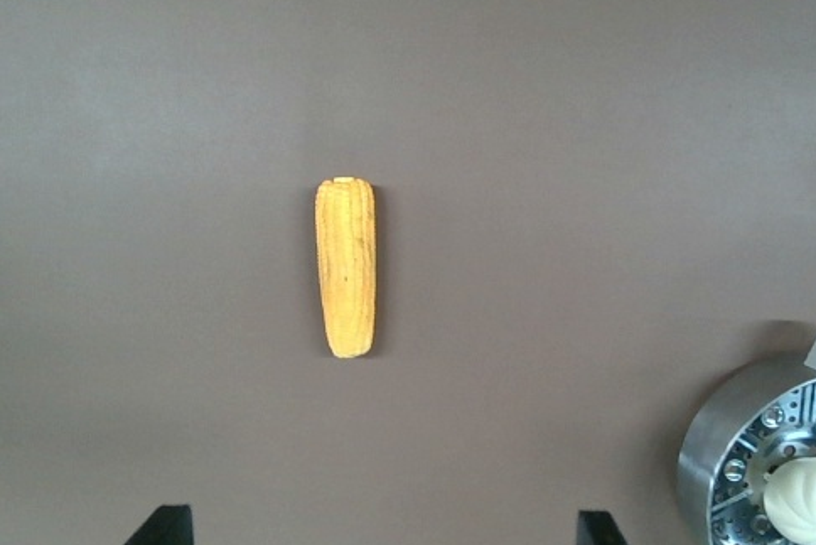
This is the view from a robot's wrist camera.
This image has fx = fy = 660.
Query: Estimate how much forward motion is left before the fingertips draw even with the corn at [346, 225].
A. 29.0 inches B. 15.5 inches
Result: B
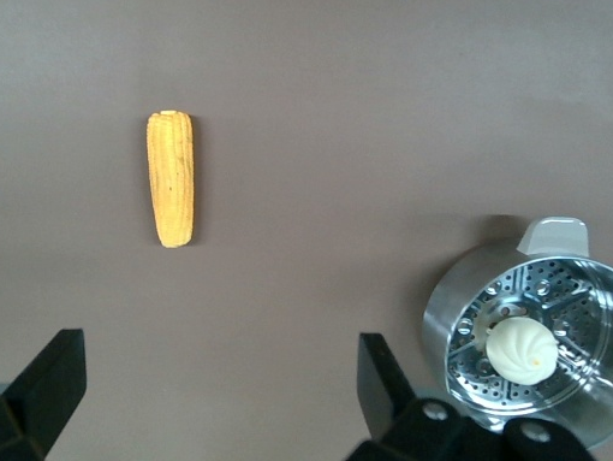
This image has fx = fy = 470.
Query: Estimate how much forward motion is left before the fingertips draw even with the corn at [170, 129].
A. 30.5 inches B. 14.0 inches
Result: B
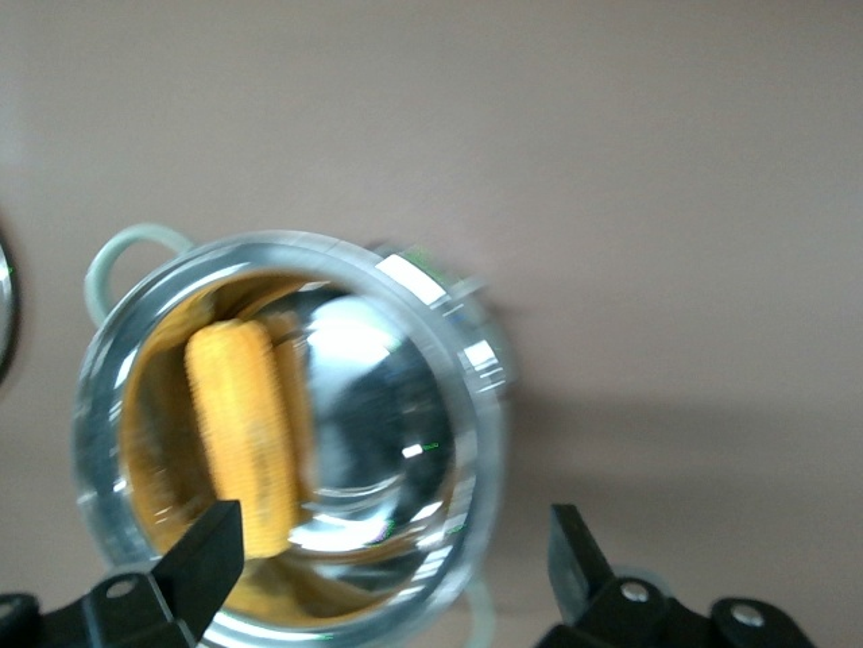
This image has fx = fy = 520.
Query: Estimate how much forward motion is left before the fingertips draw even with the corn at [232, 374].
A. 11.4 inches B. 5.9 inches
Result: B
